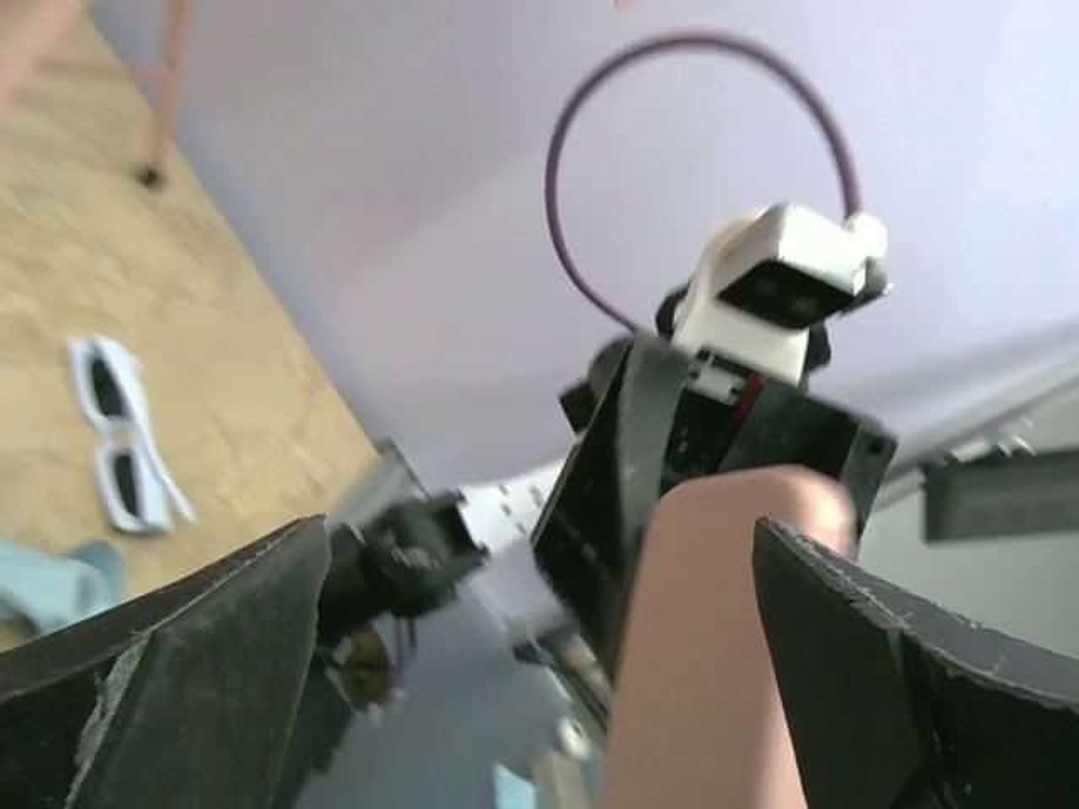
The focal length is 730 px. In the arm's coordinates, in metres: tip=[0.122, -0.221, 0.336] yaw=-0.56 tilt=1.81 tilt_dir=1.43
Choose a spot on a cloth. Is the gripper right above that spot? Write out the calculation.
Cloth: at (2, 580)
Spot straight below the gripper: left of the image
Gap right in the image ≈ -0.026 m (as if seen from straight overhead; perspective puts the point's pixel right of the landing spot)
Gap up in the image ≈ 0.189 m
Image right, in the arm's axes = (cos(yaw), sin(yaw)) = (cos(-0.56), sin(-0.56)) = (0.847, -0.531)
Image up, in the arm's axes = (-sin(yaw), cos(yaw)) = (0.531, 0.847)
Move = gap right × image right + gap up × image up = -0.026 × (0.847, -0.531) + 0.189 × (0.531, 0.847) = (0.078, 0.174) m
Goal = tip + move = (0.122, -0.221) + (0.078, 0.174) = (0.200, -0.047) m
Distance to move = √(0.078² + 0.174²) = 0.191 m
Lined up (within 0.02 m)? 0.191 ≥ 0.02, so no
